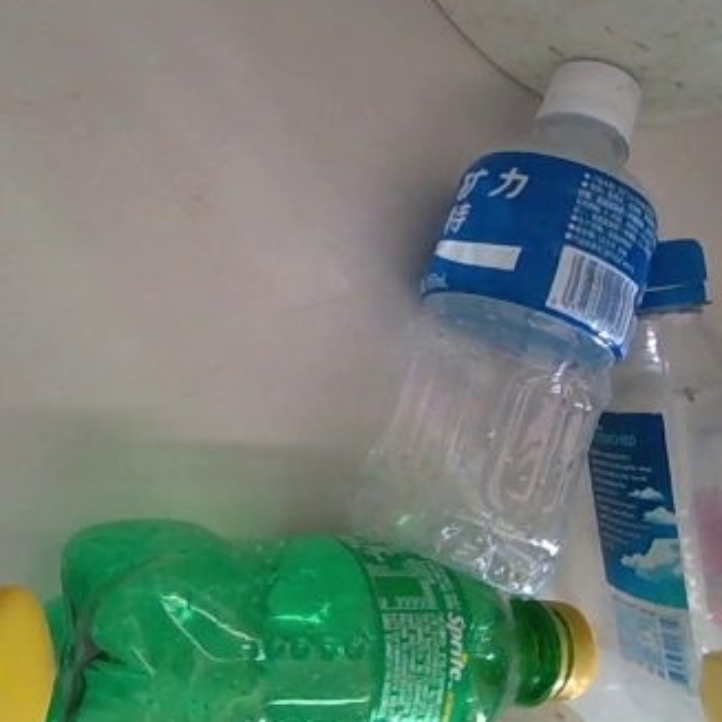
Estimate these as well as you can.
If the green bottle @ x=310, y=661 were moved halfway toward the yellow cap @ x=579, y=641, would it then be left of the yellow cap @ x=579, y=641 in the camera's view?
yes
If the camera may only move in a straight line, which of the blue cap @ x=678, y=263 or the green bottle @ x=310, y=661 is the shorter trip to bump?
the green bottle
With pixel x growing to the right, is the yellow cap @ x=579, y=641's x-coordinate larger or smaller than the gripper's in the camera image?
larger
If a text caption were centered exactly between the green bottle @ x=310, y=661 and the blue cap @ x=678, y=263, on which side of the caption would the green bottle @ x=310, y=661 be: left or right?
left
